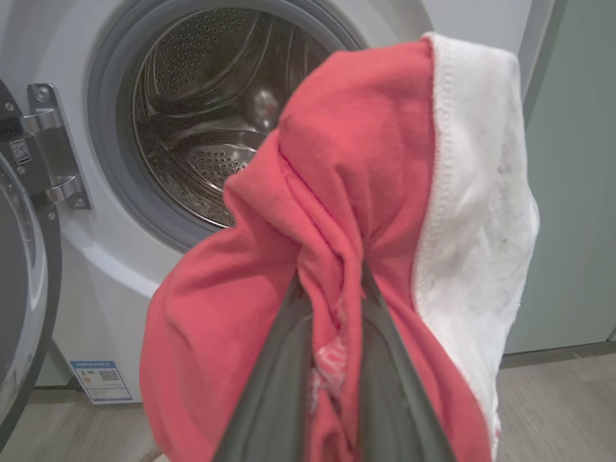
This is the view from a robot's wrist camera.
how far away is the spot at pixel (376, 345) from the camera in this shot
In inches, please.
2.8 inches
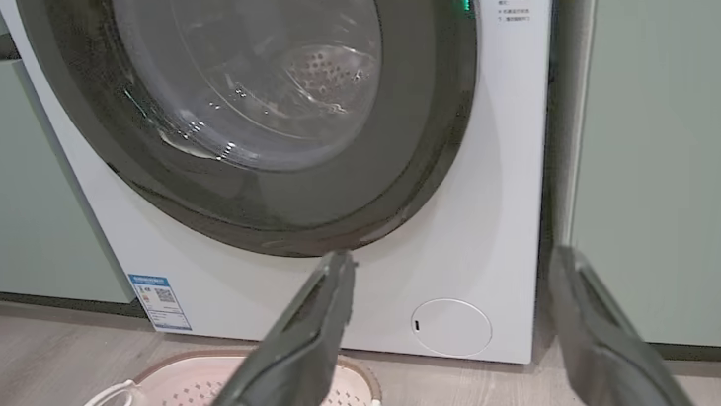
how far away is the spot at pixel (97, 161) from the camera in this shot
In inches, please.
27.1 inches
